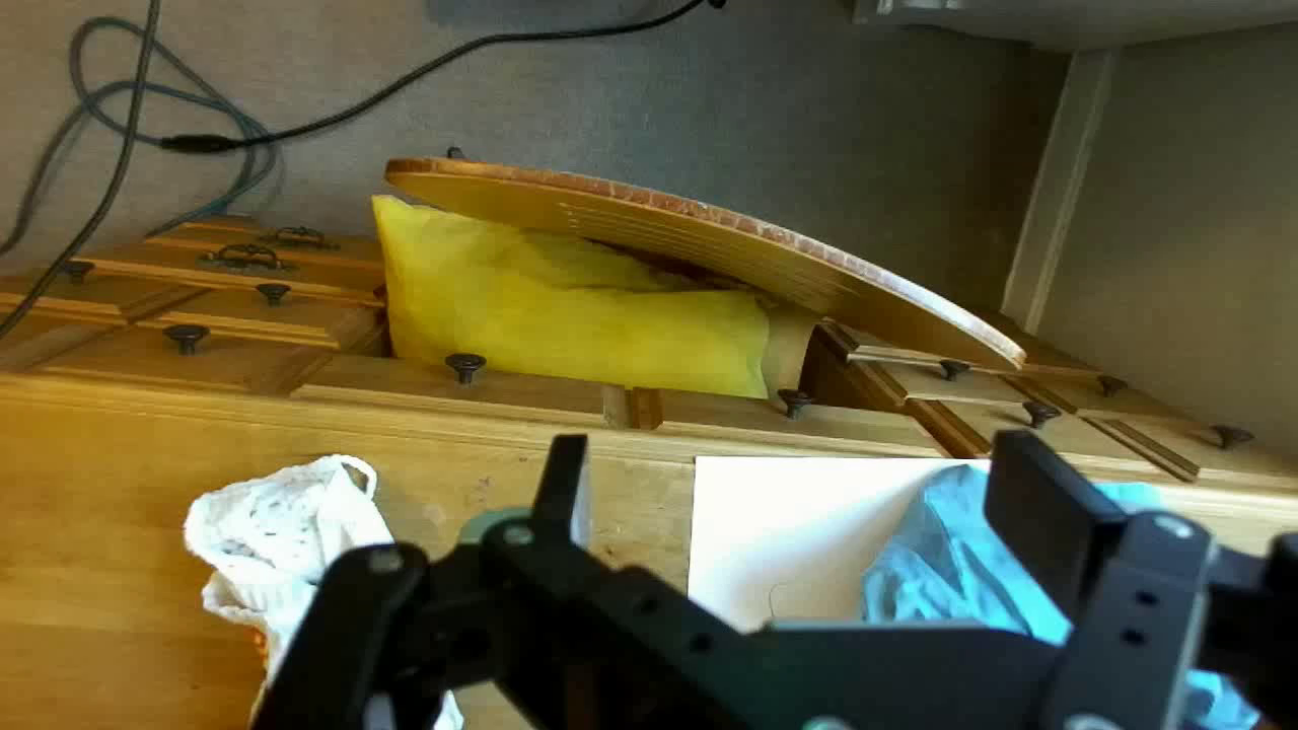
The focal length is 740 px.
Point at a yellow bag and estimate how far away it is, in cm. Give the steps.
Location: (529, 297)
Endpoints: (387, 274), (761, 356)
Size in pixels = √((761 − 387)² + (356 − 274)²) = 383 px
Actual size ≈ 36.6 cm
Depth = focal length × actual size / size in pixels = 740 × 36.6 / 383 = 70.7 cm
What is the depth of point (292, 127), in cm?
113.1
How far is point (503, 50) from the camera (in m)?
1.106
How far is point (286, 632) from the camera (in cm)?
45.3
